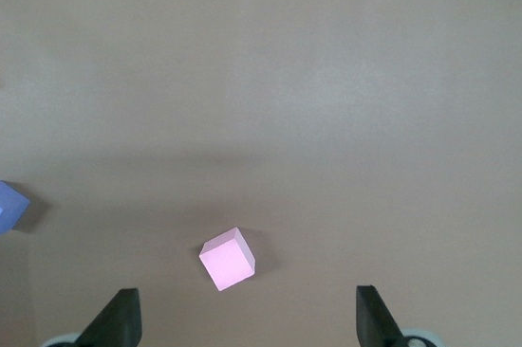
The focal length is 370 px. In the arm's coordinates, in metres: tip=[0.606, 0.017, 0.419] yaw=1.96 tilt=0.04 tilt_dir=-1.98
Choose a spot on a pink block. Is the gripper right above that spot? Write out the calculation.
Pink block: at (228, 260)
Spot straight below the gripper: (271, 171)
Error right in the image ≈ -0.064 m
Error up in the image ≈ -0.121 m
Image right, in the arm's axes = (cos(yaw), sin(yaw)) = (cos(1.96), sin(1.96)) = (-0.379, 0.925)
Image up, in the arm's axes = (-sin(yaw), cos(yaw)) = (-0.925, -0.379)
Move = error right × image right + error up × image up = -0.064 × (-0.379, 0.925) + (-0.121) × (-0.925, -0.379) = (0.136, -0.013) m
New position = tip + move = (0.606, 0.017) + (0.136, -0.013) = (0.742, 0.004) m
Length of the move = √(0.136² + (-0.013)²) = 0.137 m
Lined up (within 0.02 m)? 0.137 ≥ 0.02, so no
